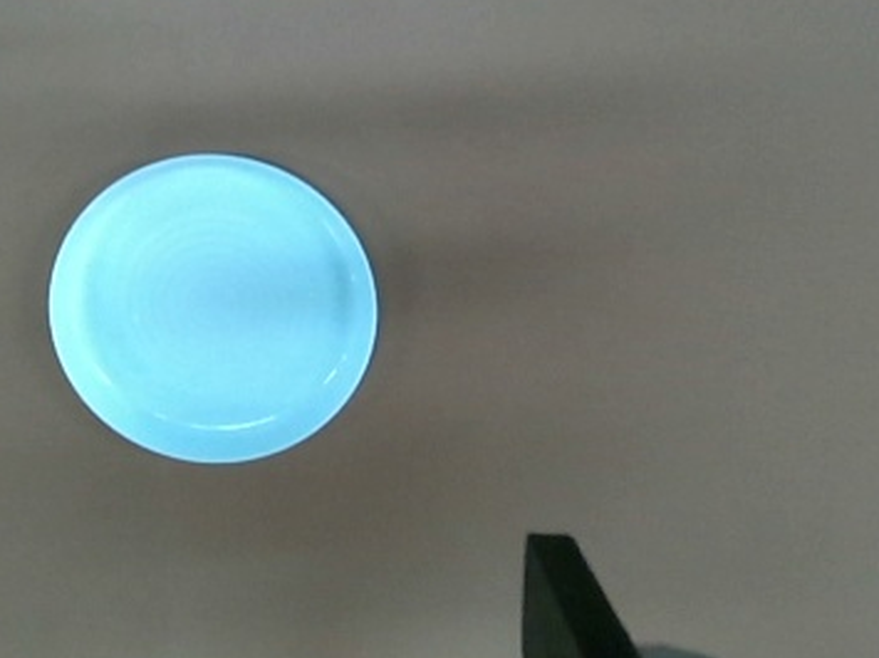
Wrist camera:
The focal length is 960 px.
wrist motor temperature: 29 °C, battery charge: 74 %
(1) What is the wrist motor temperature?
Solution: 29 °C
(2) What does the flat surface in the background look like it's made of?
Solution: Possibly fabric or smooth board
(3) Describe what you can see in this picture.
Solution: An empty light blue round plate sits on a plain brownish-grey surface, with a dark gripper finger poking in at the bottom edge.
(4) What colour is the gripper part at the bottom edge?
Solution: Black
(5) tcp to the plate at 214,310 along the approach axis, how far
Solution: approximately 39.3 centimeters
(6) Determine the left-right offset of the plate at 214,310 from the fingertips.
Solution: 4.5 centimeters left
